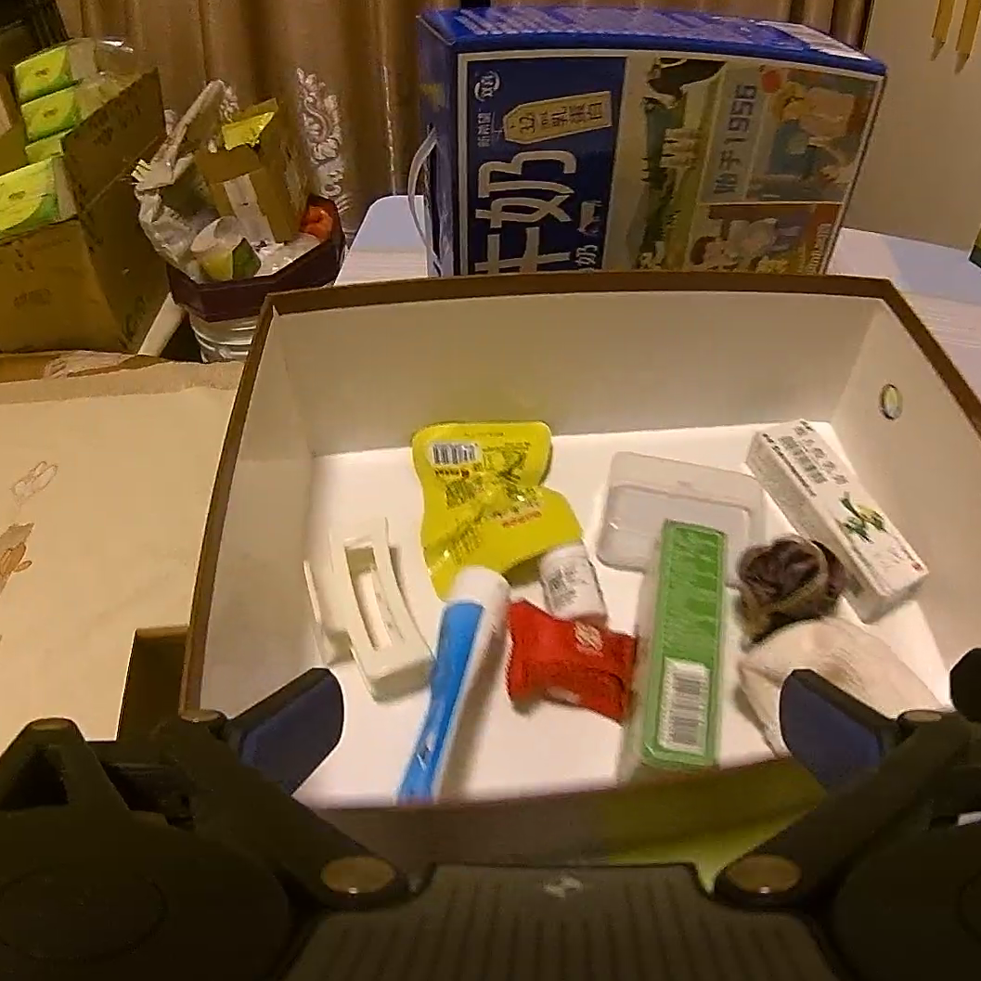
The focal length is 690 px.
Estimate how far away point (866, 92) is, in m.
0.356
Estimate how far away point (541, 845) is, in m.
0.230
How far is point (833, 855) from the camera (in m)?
0.062
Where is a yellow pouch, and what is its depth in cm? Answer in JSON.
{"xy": [488, 508], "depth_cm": 36.0}
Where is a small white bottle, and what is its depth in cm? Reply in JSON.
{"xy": [571, 587], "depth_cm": 32.6}
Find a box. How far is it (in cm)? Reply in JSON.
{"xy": [617, 138], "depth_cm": 34.5}
